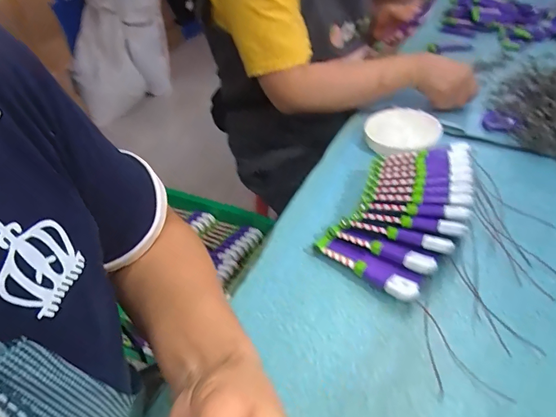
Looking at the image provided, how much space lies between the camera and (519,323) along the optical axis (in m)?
0.38

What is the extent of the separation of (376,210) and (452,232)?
84mm

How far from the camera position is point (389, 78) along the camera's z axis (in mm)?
701

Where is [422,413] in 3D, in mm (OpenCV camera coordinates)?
(116, 164, 320)

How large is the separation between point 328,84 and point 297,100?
6.0 centimetres

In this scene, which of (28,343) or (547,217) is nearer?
(28,343)

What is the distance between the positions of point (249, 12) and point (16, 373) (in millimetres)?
635

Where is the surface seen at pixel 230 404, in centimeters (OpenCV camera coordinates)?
(-2.1, 8.9, 18.1)

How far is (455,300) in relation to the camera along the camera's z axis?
15.62 inches

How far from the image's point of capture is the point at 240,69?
0.88 metres

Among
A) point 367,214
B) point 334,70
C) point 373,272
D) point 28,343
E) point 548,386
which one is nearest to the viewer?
point 28,343

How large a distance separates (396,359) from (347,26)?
0.68 m

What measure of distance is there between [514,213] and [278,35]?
0.45 metres

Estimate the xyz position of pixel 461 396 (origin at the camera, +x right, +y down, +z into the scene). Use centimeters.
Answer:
(15.0, 15.3, 32.7)

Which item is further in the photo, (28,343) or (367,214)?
(367,214)

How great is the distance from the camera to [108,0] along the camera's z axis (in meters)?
2.43

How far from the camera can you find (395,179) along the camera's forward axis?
0.49 metres

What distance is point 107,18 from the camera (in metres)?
2.44

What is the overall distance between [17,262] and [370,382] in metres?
0.28

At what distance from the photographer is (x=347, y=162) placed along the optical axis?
59.6 cm

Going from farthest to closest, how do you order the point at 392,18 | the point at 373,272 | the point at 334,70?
the point at 392,18, the point at 334,70, the point at 373,272

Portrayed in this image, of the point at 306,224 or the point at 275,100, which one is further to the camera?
the point at 275,100

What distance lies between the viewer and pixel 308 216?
20.29 inches
